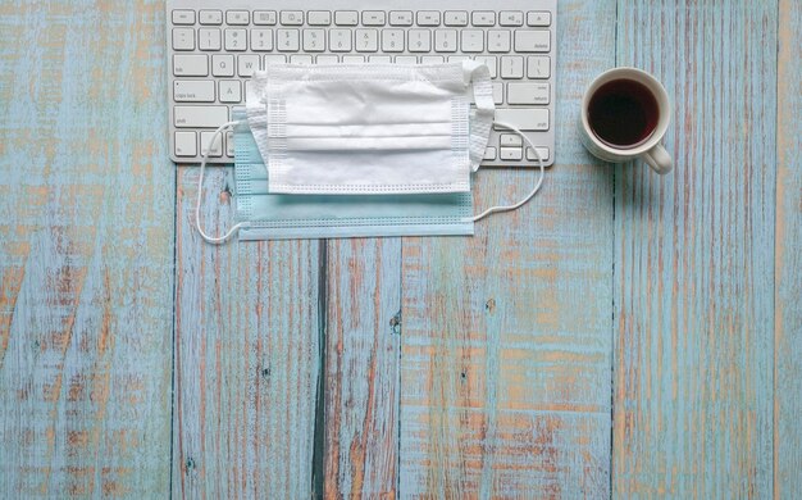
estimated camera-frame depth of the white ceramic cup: 637 millimeters
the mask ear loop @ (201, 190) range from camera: 679 millimeters
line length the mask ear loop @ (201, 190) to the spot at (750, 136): 406 millimeters
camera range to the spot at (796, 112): 686 millimeters
